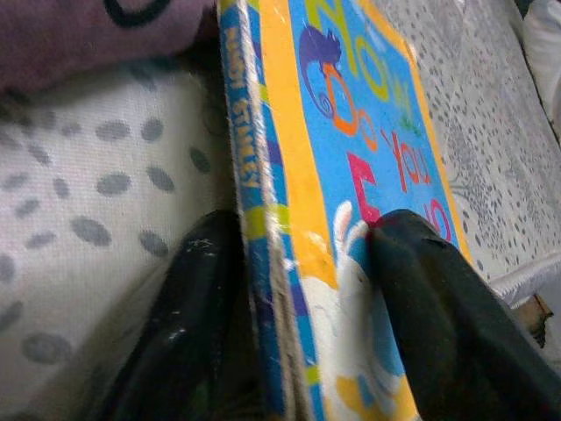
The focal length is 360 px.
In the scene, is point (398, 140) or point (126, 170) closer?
point (126, 170)

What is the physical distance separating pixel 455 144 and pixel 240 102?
0.254 m

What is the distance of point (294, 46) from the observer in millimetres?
112

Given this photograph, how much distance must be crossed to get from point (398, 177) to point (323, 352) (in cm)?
9.4

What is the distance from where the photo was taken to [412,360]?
74 mm

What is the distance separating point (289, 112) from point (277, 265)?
1.84 inches

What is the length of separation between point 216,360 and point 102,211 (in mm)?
44

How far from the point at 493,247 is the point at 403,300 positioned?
0.773ft

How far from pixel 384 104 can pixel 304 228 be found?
0.352ft

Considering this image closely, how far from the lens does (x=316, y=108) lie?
0.114 meters

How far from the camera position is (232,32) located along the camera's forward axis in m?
0.090

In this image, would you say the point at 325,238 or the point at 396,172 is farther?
the point at 396,172

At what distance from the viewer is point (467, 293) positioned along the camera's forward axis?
6.3 cm

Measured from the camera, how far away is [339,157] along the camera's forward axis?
0.375ft

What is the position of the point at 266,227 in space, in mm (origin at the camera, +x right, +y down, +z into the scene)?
(-3, 4, 76)

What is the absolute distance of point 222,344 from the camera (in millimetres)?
71

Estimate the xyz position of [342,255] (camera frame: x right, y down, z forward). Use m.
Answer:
(0.015, 0.012, 0.093)

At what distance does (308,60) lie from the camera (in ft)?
0.388

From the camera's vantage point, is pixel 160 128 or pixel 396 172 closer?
pixel 160 128

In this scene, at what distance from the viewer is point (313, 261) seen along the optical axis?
82 millimetres

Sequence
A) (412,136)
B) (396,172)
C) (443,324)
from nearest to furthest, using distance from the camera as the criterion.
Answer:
(443,324) < (396,172) < (412,136)

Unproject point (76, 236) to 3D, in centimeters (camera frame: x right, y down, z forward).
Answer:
(-4.6, 0.6, 7.9)

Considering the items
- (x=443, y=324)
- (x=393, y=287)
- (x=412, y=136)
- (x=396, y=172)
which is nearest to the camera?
(x=443, y=324)
